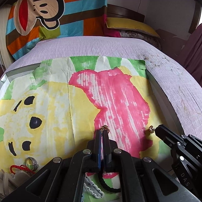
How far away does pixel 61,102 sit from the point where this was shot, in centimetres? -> Approximately 15.0 centimetres.
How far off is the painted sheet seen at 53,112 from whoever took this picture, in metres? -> Approximately 0.137 metres.
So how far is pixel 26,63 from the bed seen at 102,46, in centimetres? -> Approximately 24.1 centimetres.
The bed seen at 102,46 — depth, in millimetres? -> Approximately 278 millimetres.
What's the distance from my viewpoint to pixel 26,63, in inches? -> Approximately 7.7 inches.
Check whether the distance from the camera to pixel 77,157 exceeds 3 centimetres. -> Yes.
